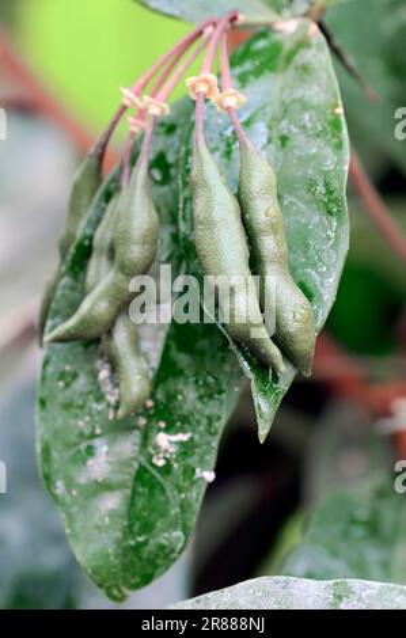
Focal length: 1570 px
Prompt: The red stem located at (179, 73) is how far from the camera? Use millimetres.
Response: It's roughly 264 mm from the lens.

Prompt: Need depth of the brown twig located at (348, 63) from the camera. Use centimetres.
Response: Depth: 29.3 cm.

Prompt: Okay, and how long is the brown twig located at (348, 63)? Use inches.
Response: 0.7 in end to end.

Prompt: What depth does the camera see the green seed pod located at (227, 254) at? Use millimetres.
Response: Approximately 241 mm.

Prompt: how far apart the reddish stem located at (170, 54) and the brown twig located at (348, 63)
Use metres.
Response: I'd say 0.044 m.

